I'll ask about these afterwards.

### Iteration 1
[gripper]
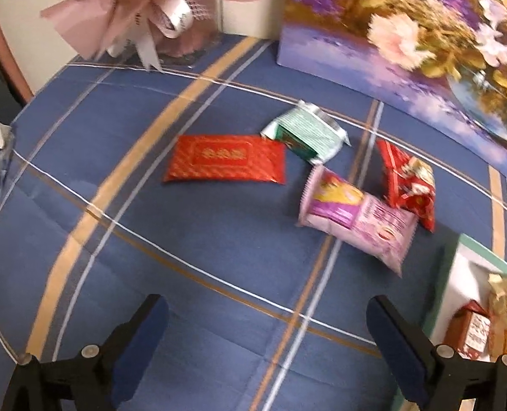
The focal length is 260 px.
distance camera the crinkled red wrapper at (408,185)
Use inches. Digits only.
7.7
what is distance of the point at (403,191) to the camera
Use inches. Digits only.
7.7
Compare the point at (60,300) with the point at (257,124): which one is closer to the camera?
point at (60,300)

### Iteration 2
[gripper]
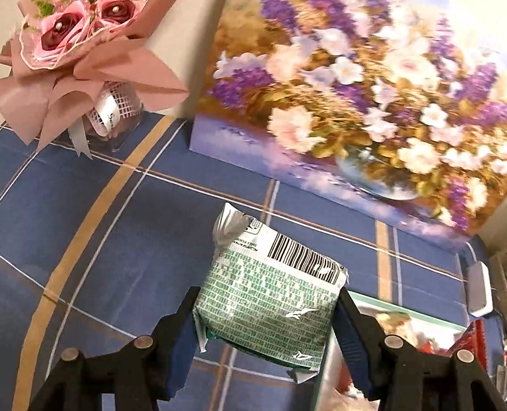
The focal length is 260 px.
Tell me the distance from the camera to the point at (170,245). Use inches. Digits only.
12.6
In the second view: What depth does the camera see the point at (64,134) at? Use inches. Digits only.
15.4
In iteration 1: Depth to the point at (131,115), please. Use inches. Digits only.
12.1
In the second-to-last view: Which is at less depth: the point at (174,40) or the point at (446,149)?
point at (446,149)
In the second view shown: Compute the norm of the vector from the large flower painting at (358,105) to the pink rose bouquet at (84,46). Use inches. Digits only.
14.1
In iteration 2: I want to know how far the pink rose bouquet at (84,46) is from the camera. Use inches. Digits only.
7.8
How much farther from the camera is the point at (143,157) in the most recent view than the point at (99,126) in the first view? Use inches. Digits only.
3.8
